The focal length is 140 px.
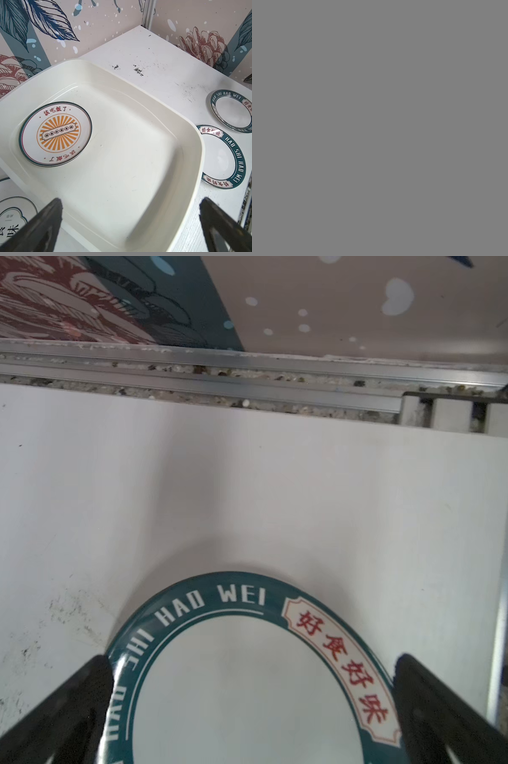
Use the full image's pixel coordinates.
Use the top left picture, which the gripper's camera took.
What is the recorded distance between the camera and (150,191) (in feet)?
1.16

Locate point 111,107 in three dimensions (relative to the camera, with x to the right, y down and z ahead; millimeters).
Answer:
(-48, -59, 466)

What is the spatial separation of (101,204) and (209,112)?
1.464ft

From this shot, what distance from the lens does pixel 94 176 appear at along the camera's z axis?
360 mm

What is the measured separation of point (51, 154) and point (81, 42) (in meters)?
0.43

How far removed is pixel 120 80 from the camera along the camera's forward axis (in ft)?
1.35

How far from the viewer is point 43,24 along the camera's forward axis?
0.44m

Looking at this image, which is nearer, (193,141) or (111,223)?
(111,223)

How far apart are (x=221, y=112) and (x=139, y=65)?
357 mm

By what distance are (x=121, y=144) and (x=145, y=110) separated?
120mm

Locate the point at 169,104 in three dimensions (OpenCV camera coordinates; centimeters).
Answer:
(15.5, -7.2, 50.0)

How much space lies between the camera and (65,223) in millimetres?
236

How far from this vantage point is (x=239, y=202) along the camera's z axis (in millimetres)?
362

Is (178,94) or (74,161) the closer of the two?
(74,161)

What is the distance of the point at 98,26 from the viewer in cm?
58.8

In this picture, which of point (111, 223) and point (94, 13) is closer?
point (111, 223)

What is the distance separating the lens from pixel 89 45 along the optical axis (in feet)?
1.98

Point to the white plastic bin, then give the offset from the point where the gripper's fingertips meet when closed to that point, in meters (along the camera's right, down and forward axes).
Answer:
(126, 174), offset (0.000, 0.068, 0.273)
